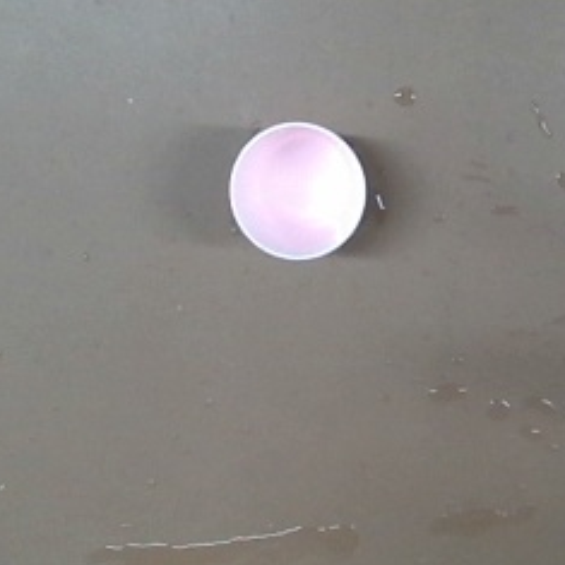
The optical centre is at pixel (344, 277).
Express the location of the pink cup relative to the camera as a 3D vector in meters, with the axes being x right, y down, z forward.
(-0.029, -0.059, 0.575)
